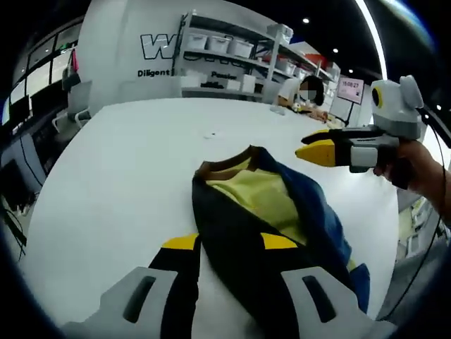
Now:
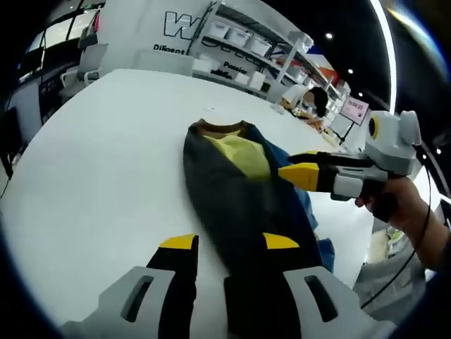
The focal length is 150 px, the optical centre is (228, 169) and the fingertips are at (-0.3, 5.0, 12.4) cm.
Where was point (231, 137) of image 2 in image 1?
[243, 174]
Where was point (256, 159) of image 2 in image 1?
[280, 203]
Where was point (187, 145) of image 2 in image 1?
[195, 203]
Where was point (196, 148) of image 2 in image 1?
[206, 205]
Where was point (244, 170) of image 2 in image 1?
[268, 220]
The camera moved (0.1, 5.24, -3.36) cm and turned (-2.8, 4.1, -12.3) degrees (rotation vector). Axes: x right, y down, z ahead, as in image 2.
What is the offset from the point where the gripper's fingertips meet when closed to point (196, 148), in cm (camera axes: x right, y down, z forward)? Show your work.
In image 1: (206, 205)
Lens distortion: small
With the camera's turn undone = (206, 205) rotated by (2.8, -4.1, 12.3) degrees = (189, 191)
Shift in y = 191 - 148 = 43 px
Pixels from centre = 191 - 169 = 22 px
Depth = (focal length · move down - pixels from centre · move ahead) / shift = (150 · 5.24 - 22 · (-3.36)) / 43 = (786 - (-73.92)) / 43 = 859.92 / 43 = 20.0 cm
Right of the camera = (x - centre x) · depth / focal length = (196 - 228) · 20.0 / 150 = -4.3 cm
Down from the camera = (y - centre y) · depth / focal length = (148 - 169) · 20.0 / 150 = -2.8 cm
Offset = (right, down, depth) - fingertips = (-4.3, -2.8, 20.0) - (-0.3, 5.0, 12.4) = (-4.0, -7.8, 7.6) cm
Between the fingers? no
